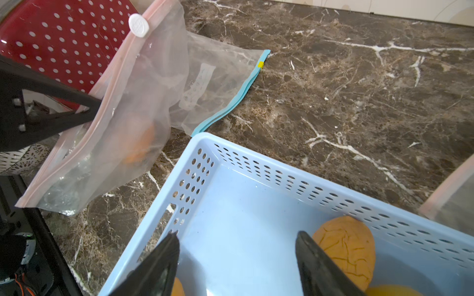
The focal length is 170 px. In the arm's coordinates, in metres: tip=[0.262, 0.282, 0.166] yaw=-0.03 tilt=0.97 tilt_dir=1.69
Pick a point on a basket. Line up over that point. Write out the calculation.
Basket: at (246, 200)
Where the gripper would land: (260, 242)
Gap right in the image ≈ -0.019 m
Gap up in the image ≈ 0.052 m
Image right, in the arm's axes = (cos(yaw), sin(yaw)) = (cos(-0.03), sin(-0.03)) = (1.000, -0.030)
Image up, in the arm's axes = (-sin(yaw), cos(yaw)) = (0.030, 1.000)
Move = gap right · image right + gap up · image up = -0.019 · (1.000, -0.030) + 0.052 · (0.030, 1.000) = (-0.017, 0.053) m
New position = tip + move = (0.262, 0.282) + (-0.017, 0.053) = (0.245, 0.335) m
Length of the move = √((-0.017)² + 0.053²) = 0.056 m
Lined up before moving (within 0.02 m)? 0.056 ≥ 0.02, so no
